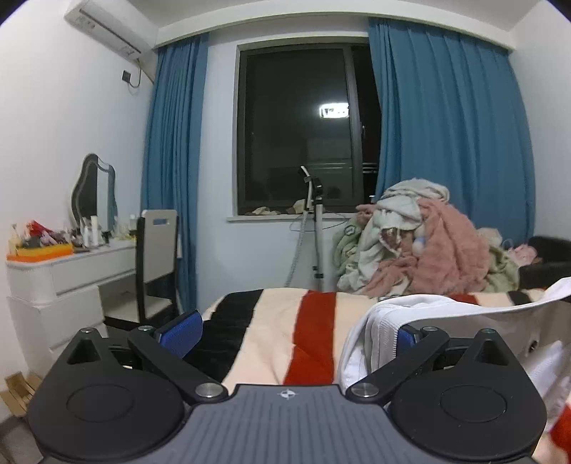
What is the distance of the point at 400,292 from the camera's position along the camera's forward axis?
3.808ft

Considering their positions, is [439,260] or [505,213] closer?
[439,260]

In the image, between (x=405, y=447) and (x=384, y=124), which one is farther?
(x=384, y=124)

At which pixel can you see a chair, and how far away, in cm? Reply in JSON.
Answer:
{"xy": [156, 260], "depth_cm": 122.3}

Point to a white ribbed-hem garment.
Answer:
(375, 328)

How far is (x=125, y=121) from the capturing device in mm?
1488

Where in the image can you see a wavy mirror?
(88, 191)

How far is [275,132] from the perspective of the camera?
1.828 meters

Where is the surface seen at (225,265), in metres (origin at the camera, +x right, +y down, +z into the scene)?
(-0.456, 0.135, 1.938)

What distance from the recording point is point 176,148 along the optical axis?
1757 mm

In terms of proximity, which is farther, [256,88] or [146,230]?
[256,88]

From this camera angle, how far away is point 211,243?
1941mm

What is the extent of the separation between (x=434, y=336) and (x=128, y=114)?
2.098 meters

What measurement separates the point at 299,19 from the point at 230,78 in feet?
2.438

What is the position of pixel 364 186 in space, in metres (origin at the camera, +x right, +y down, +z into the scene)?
(0.551, -0.425, 1.799)

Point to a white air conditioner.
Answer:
(110, 25)

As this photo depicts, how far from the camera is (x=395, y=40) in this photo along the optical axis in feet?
4.582

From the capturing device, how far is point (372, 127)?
173.0 cm

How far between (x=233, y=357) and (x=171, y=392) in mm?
413

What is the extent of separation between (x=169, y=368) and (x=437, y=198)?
4.802ft

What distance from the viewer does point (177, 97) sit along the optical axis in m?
1.705
